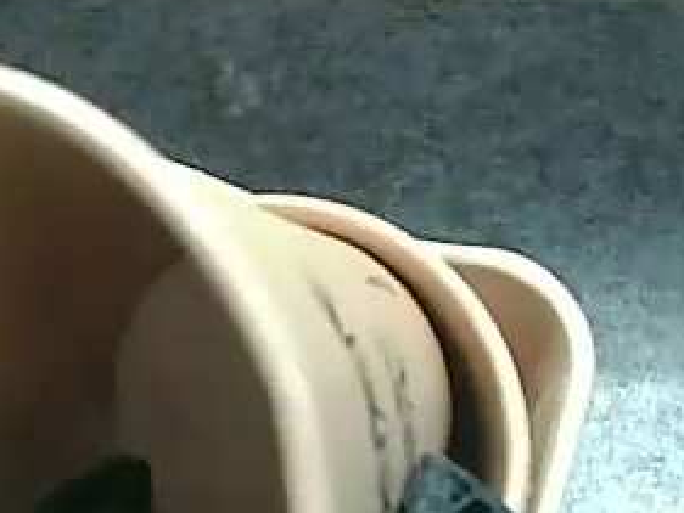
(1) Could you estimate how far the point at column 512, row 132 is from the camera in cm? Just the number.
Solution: 36.6
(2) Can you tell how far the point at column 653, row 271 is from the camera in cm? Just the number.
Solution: 34.3
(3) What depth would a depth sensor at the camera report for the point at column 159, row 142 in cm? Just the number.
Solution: 36.2
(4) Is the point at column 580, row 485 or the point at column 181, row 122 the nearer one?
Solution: point at column 580, row 485
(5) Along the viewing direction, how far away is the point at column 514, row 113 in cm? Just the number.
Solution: 37.0
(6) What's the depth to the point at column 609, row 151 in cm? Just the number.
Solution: 36.3
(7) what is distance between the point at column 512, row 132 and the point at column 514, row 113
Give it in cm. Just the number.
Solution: 0.8
